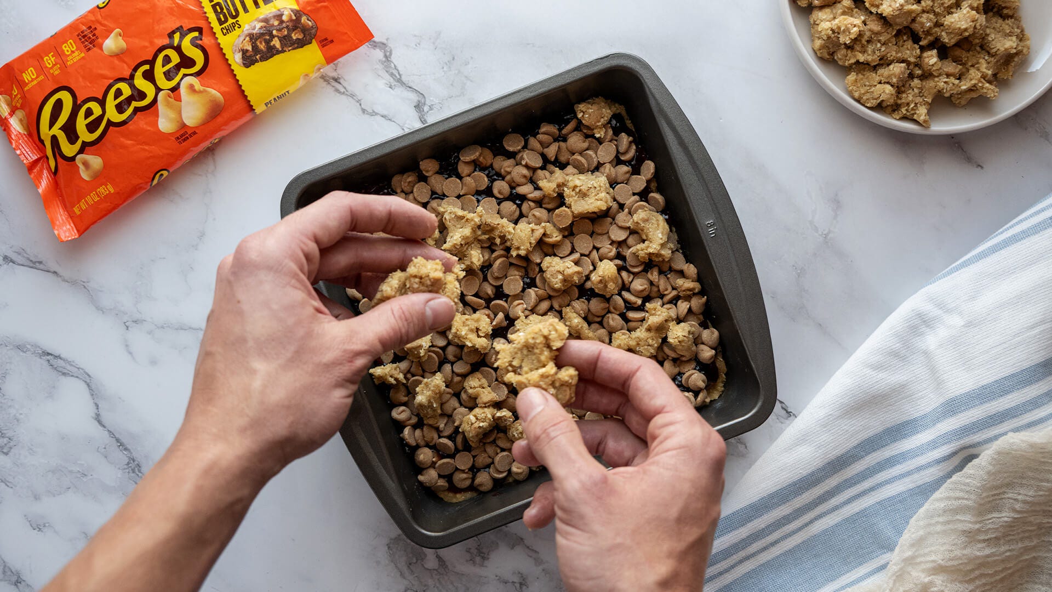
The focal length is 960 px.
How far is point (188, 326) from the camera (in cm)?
62.9
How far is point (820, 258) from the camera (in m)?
0.64
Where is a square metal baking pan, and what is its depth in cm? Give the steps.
Position in the image: (685, 214)
Edge pixels: (365, 475), (697, 138)
Apparent size = sqrt((697 - 365)**2 + (475 - 138)**2) = 473 px
True size ~ 28.0 cm
Distance from the camera = focal length * true size / apparent size = 960 * 28.0 / 473 = 56.8 cm
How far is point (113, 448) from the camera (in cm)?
62.8
